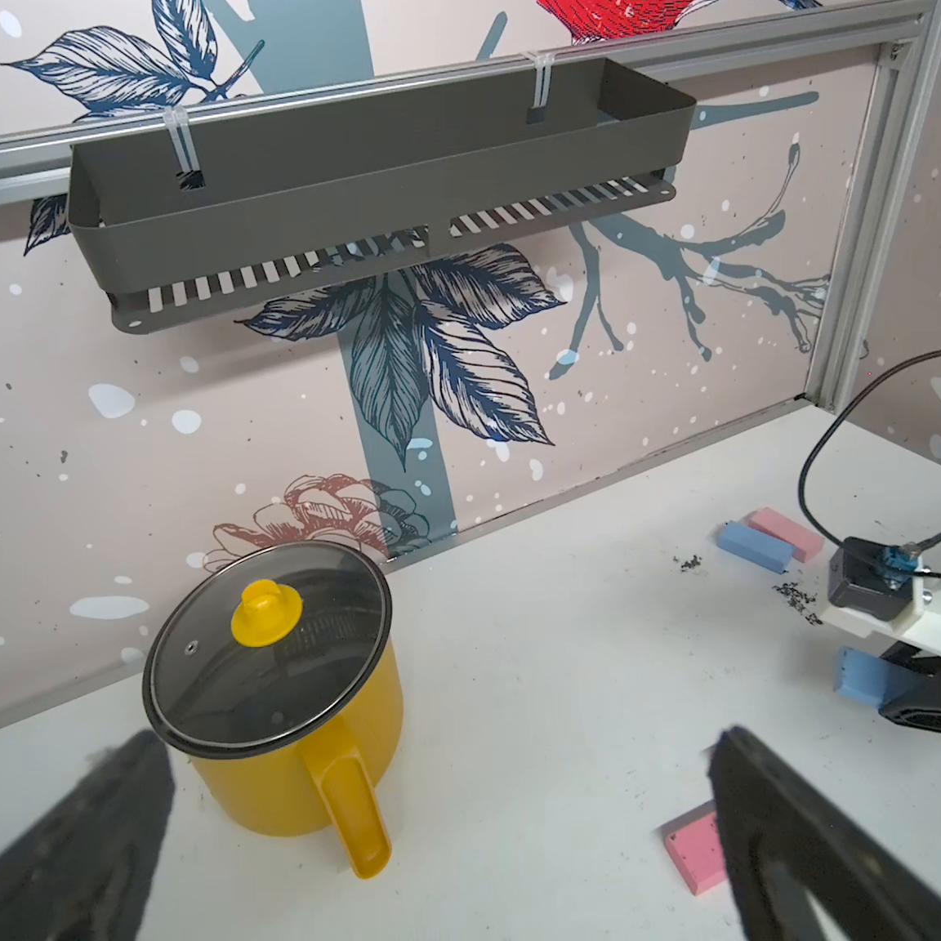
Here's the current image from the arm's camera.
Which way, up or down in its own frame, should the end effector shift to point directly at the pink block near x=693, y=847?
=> Down.
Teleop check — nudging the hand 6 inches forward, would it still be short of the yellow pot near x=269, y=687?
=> Yes.
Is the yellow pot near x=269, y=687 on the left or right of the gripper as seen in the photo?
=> Left.
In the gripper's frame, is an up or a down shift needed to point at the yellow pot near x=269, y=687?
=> Down.
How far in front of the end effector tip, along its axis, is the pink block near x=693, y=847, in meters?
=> Around 0.137 meters.
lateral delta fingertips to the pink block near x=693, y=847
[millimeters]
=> Right: 161 millimeters.
